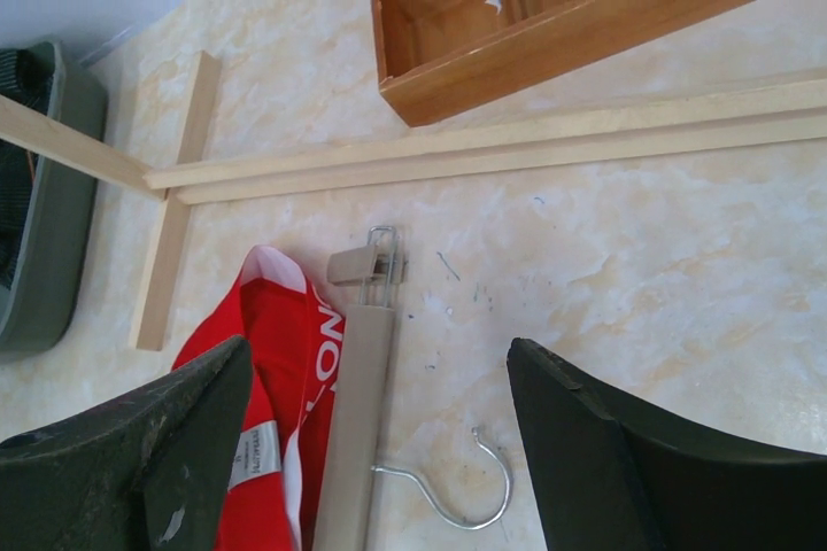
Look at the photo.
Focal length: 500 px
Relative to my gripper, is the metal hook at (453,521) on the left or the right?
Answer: right
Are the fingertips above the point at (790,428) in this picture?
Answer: yes
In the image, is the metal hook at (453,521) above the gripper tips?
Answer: no
